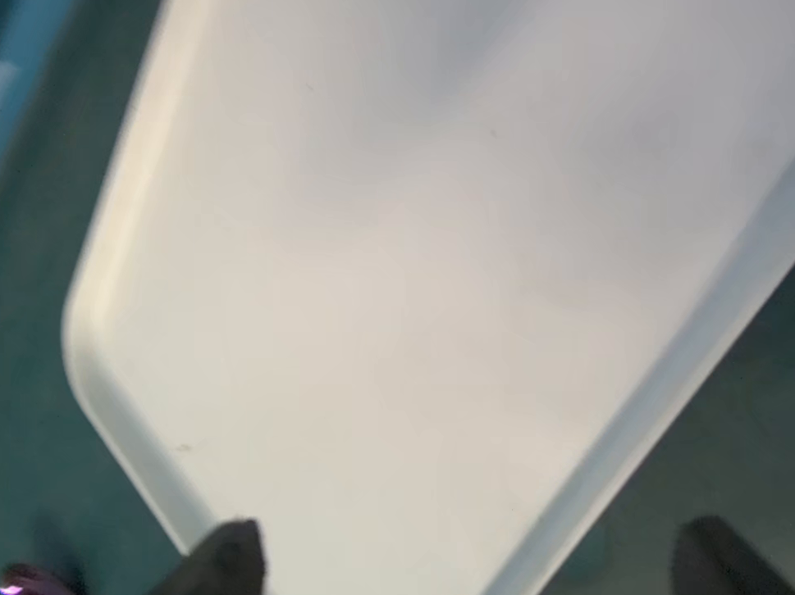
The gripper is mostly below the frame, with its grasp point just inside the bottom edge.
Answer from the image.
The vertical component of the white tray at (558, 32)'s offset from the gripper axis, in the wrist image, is 2.7 inches up.
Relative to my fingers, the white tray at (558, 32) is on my right.
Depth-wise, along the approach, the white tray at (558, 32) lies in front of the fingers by 4.3 inches.
